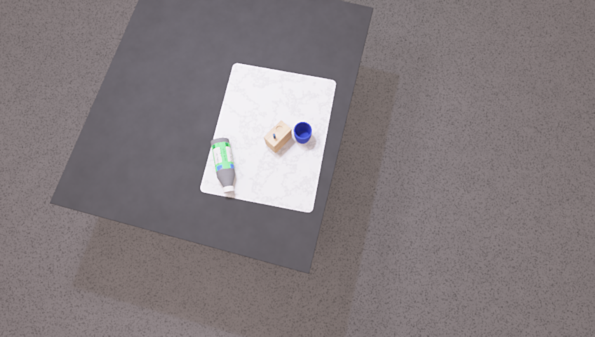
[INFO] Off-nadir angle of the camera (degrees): 14
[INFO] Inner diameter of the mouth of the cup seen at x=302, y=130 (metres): 0.047
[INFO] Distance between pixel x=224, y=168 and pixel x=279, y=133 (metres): 0.180
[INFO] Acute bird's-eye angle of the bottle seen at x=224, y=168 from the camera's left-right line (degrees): 78
